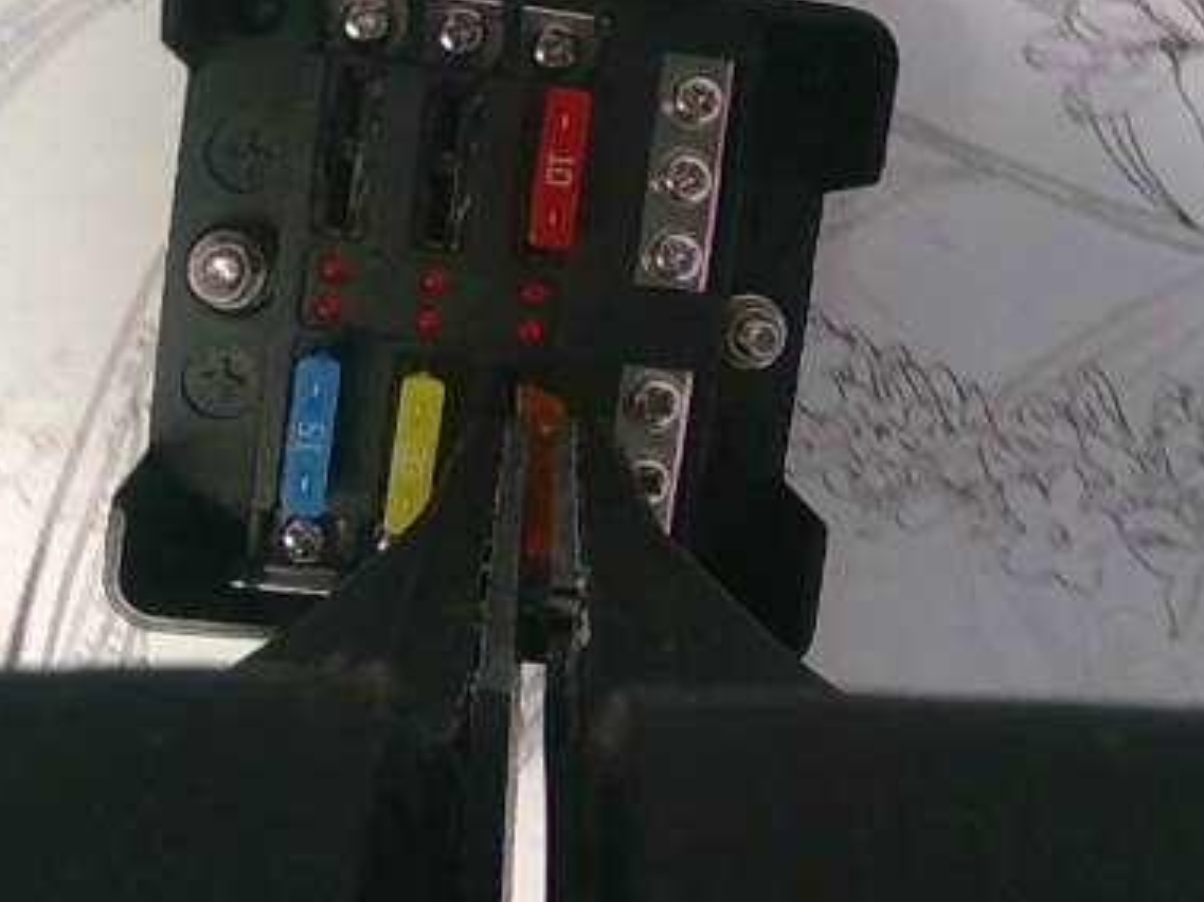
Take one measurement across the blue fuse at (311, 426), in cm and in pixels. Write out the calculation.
True span ≈ 2.0 cm
Edge pixels: (300, 514), (321, 354)
Span in pixels = √((321 - 300)² + (514 - 354)²) = 161 px
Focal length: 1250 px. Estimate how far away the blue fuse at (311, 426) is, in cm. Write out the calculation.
Distance from the camera = focal length × true span / span in pixels = 1250 × 2.0 / 161 = 15.5 cm
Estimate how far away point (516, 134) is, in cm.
15.7
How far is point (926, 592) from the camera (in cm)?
19.7
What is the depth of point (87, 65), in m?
0.174
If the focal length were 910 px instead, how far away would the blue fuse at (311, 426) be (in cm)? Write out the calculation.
Distance from the camera = focal length × true span / span in pixels = 910 × 2.0 / 161 = 11.3 cm
